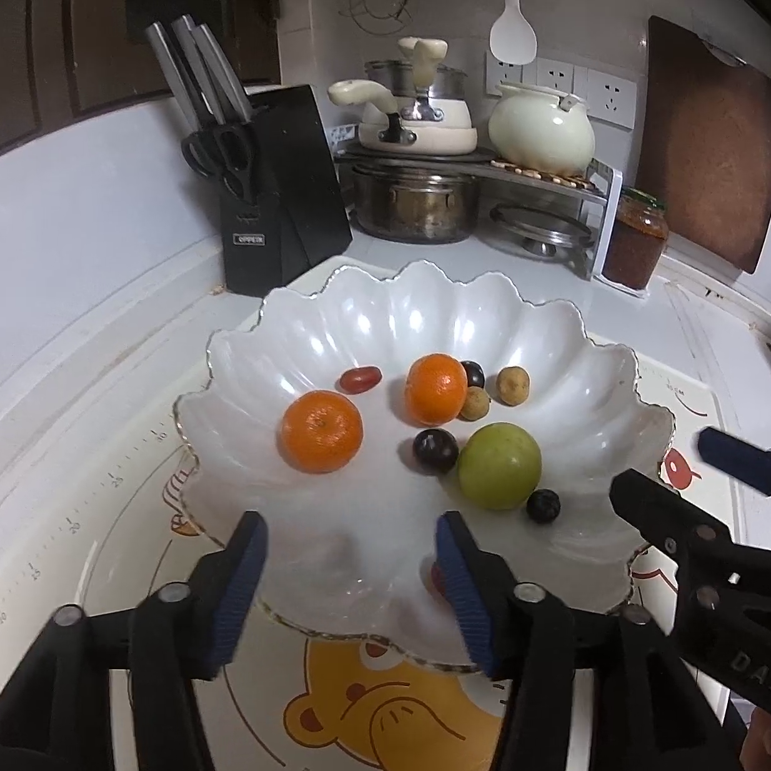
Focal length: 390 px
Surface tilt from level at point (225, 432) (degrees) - 59 deg
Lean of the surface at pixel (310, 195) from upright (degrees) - 0 deg
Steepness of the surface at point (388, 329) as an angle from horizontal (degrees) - 49 deg
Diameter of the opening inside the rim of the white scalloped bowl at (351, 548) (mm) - 269 mm
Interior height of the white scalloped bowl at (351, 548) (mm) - 61 mm
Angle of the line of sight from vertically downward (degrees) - 48 deg
